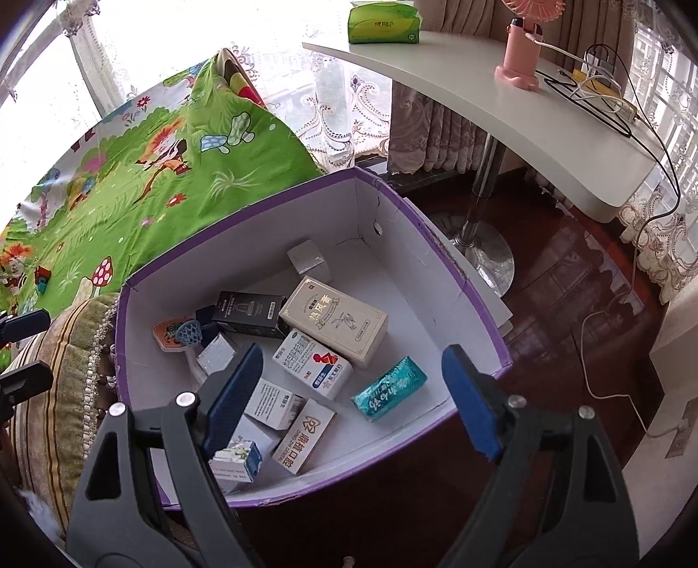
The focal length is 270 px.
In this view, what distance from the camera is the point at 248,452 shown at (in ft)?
0.587

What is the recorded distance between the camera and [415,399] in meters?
0.247

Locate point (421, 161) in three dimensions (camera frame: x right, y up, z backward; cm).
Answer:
(27.0, 43.6, -97.4)

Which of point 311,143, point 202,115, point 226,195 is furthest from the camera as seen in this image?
point 311,143

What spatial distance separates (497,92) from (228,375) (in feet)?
1.054

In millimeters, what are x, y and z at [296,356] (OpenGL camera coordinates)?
(-53, -80, -242)

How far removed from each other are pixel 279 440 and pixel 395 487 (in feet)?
1.932

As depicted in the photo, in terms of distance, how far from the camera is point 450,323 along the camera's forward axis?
230 mm

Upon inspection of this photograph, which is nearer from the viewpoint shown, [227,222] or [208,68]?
[227,222]

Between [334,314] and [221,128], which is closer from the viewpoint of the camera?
[334,314]

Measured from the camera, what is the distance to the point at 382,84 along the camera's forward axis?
0.768m

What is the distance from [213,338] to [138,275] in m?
0.116

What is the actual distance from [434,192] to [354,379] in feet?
3.288

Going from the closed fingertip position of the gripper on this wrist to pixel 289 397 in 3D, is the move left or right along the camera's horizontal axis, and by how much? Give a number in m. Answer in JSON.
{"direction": "left", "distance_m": 0.059}

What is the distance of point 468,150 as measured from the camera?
0.935 meters

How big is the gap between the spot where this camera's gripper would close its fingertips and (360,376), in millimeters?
155

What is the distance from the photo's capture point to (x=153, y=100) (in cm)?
44.3

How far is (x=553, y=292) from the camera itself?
0.851 metres

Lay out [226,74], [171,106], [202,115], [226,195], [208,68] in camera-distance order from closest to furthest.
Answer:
[226,195] → [226,74] → [202,115] → [208,68] → [171,106]

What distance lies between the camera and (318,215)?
29.9cm

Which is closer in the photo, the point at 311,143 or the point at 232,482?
the point at 232,482

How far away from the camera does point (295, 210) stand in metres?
0.278

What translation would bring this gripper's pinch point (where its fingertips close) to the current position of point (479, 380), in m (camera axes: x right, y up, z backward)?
(0.043, -0.002, 0.047)

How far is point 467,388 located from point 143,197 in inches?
18.25

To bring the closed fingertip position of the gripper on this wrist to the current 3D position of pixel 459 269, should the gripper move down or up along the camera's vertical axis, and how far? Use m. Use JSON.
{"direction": "up", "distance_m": 0.038}

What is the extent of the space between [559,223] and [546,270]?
0.359 m

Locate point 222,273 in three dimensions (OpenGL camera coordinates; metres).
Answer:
(-0.154, -0.002, -0.292)
